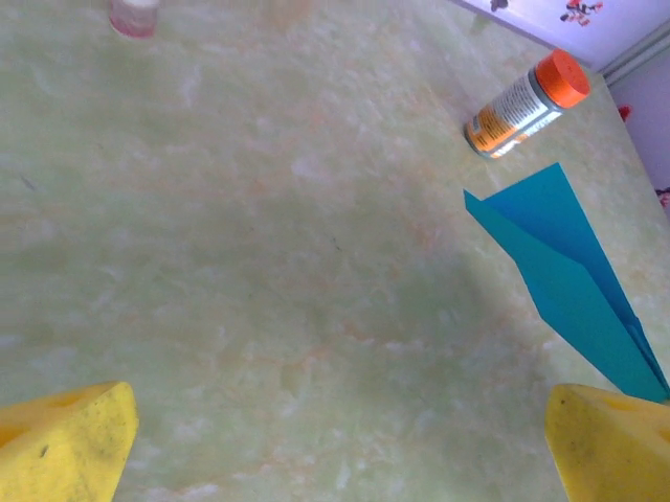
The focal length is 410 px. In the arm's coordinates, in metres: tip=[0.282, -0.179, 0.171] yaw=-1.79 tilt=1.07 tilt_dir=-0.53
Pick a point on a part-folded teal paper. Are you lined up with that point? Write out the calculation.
Part-folded teal paper: at (536, 219)
Spot straight below the gripper: (196, 423)
Gap right in the image ≈ 0.166 m
Gap up in the image ≈ 0.121 m
Image right, in the arm's axes = (cos(yaw), sin(yaw)) = (cos(-1.79), sin(-1.79)) = (-0.217, -0.976)
Image up, in the arm's axes = (-sin(yaw), cos(yaw)) = (0.976, -0.217)
Move = gap right × image right + gap up × image up = 0.166 × (-0.217, -0.976) + 0.121 × (0.976, -0.217) = (0.082, -0.188) m
Goal = tip + move = (0.282, -0.179) + (0.082, -0.188) = (0.364, -0.367) m
Distance to move = √(0.082² + (-0.188)²) = 0.205 m
Lined up (within 0.02 m)? 0.205 ≥ 0.02, so no
